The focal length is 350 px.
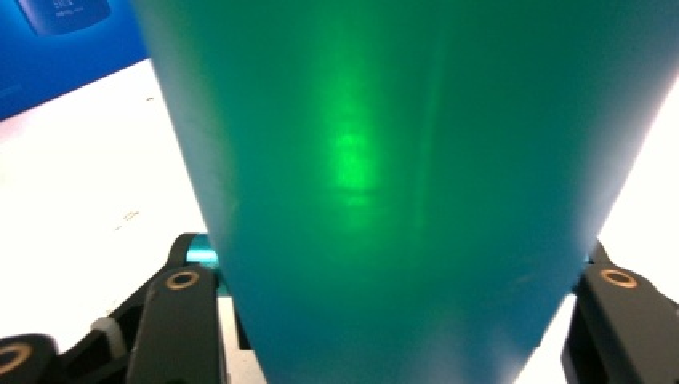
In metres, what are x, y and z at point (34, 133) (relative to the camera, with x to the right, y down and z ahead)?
(-0.230, -0.044, 0.261)

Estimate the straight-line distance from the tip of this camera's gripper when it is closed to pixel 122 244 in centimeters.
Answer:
14.4

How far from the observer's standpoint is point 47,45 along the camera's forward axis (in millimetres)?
294

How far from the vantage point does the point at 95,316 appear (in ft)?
0.50

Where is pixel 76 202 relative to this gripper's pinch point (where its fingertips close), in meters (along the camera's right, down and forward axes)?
(-0.166, 0.000, 0.094)

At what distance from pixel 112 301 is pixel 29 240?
0.07 meters

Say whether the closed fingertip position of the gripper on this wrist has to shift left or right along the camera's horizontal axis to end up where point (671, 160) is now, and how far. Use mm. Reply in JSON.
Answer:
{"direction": "right", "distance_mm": 205}

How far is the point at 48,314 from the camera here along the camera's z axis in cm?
15.5

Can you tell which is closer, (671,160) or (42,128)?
(671,160)

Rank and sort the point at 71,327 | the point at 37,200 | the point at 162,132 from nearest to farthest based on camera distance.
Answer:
the point at 71,327, the point at 37,200, the point at 162,132

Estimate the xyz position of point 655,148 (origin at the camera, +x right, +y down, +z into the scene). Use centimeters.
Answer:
(21.3, -2.9, 23.2)

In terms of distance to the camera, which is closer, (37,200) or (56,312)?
(56,312)

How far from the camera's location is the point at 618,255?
171 mm

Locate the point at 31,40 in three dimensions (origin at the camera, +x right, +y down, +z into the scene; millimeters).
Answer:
(-252, -124, 284)

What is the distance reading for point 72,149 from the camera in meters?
0.24

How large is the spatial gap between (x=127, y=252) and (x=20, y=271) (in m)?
0.05

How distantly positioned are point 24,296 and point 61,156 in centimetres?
11.8

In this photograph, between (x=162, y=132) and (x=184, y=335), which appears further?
(x=162, y=132)

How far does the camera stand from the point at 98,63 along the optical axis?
32.9 centimetres

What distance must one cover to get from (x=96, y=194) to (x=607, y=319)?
24.7 centimetres

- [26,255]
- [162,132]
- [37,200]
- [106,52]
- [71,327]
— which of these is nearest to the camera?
[71,327]

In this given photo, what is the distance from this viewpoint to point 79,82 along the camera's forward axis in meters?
0.32

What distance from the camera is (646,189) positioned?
0.20 metres

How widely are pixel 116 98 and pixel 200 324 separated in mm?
309

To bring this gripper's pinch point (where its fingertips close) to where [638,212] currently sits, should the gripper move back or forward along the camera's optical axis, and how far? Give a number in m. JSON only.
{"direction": "forward", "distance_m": 0.078}

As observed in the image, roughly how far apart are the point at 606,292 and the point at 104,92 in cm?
37.0

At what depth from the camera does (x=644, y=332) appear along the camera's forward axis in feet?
0.19
